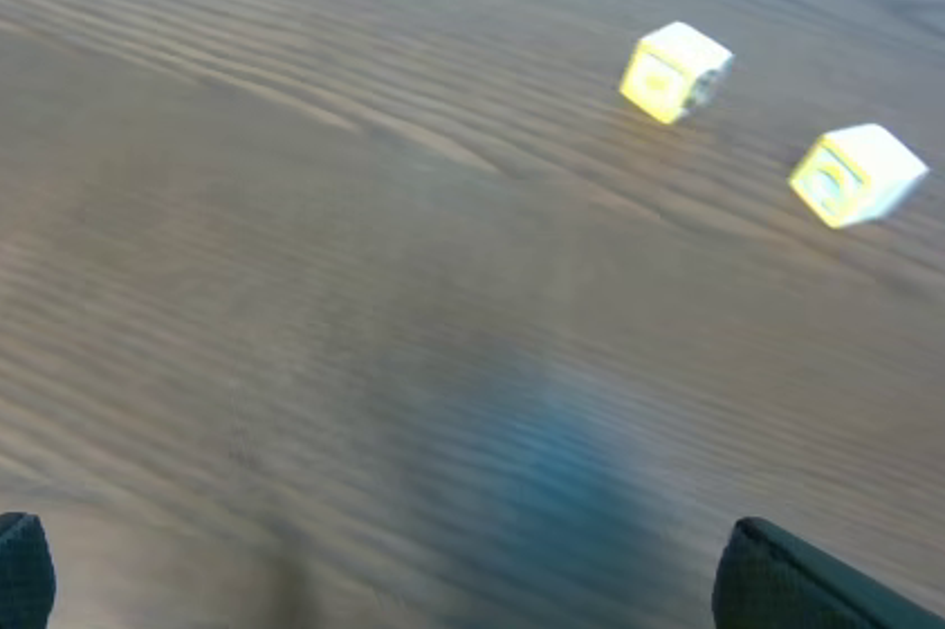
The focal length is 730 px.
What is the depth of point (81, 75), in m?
0.314
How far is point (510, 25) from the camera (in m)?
0.374
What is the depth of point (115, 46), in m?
0.329
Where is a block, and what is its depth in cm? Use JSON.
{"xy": [858, 171], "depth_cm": 29.1}
